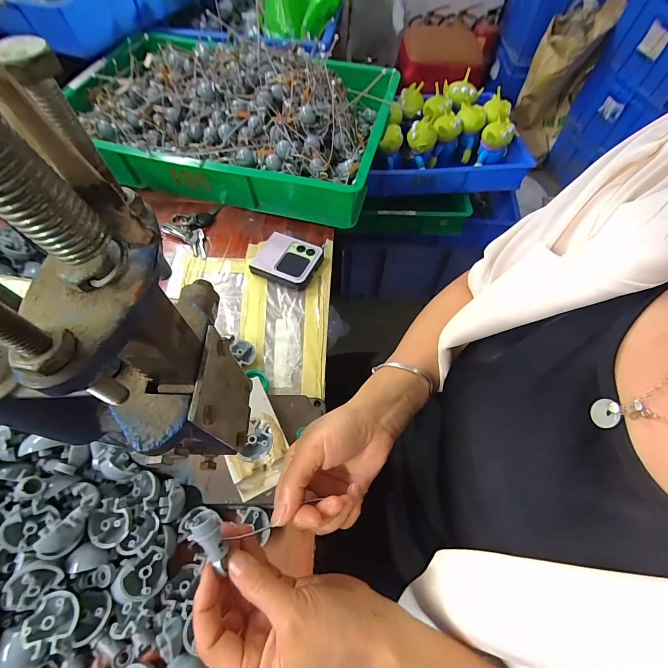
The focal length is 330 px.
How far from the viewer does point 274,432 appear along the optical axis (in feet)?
1.062

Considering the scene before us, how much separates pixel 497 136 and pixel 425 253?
1.237 ft

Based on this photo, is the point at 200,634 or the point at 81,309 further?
the point at 200,634

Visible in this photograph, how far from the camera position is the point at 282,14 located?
0.943 meters

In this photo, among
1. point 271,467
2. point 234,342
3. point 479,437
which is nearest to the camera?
point 479,437

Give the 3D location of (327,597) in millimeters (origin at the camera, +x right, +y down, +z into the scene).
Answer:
(-4, 170, 213)

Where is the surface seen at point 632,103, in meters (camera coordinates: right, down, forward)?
(1.487, -1.151, 1.647)

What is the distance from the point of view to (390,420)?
0.286 meters

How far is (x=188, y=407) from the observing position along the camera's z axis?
0.516 ft

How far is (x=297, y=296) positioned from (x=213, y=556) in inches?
12.85

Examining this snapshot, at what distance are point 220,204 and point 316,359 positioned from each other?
0.350m

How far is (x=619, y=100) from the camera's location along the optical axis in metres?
1.714

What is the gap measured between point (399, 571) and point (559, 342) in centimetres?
35.8

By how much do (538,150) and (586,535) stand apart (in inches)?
103.74

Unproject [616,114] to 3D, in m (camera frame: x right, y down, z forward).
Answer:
(1.479, -1.148, 1.728)

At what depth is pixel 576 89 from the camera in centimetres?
196.7

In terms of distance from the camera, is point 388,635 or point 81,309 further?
point 388,635

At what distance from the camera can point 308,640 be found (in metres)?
0.194

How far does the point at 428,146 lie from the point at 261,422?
88.1 cm

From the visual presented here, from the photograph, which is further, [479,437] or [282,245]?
[282,245]

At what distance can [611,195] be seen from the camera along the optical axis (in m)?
0.234

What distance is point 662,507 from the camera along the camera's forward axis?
154mm

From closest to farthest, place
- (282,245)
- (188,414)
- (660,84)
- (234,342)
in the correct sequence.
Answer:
1. (188,414)
2. (234,342)
3. (282,245)
4. (660,84)
